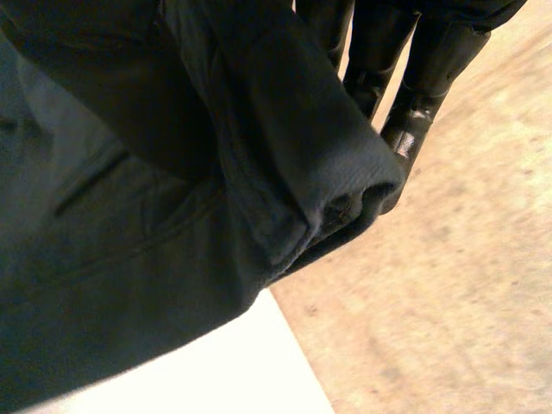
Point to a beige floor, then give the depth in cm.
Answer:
(466, 285), 64.0 cm

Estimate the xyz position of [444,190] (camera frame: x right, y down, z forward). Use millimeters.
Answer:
(338, -28, 666)

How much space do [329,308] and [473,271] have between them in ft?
0.971

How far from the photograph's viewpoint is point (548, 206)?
592 mm

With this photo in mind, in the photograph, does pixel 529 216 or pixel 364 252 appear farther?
pixel 364 252

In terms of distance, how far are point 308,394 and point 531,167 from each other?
2.004 ft

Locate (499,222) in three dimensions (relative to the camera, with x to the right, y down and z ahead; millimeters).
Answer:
(419, 33, 622)

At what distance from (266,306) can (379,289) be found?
0.251m

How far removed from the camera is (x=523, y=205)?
0.608 metres

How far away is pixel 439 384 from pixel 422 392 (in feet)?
0.127

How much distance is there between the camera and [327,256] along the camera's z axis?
76.2cm

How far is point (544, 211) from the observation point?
594 millimetres

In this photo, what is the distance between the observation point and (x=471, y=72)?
65.8cm

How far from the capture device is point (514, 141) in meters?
0.621

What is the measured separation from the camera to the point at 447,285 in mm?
654

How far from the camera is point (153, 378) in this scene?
43.5 cm

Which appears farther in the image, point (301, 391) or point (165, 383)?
point (301, 391)
